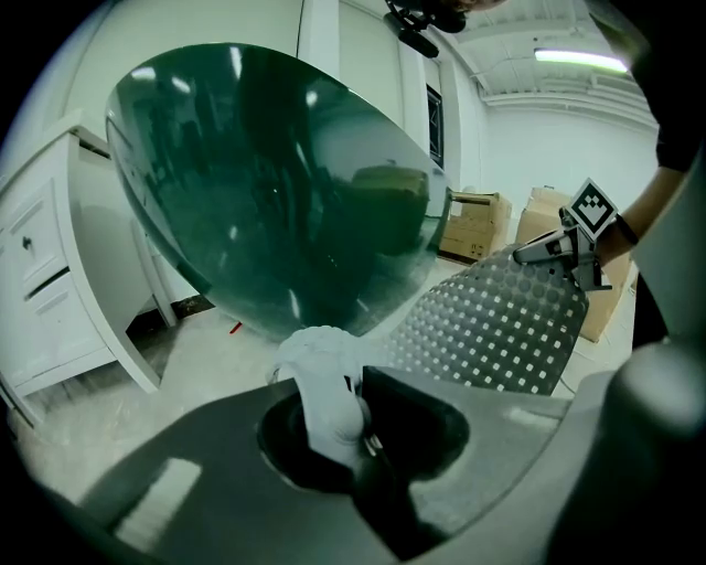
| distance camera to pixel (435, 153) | 153.4 centimeters |
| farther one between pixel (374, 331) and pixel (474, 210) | pixel (474, 210) |
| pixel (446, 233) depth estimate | 113.9 centimeters |
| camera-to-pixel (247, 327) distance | 59.3 centimeters |
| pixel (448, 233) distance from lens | 112.2 centimeters |
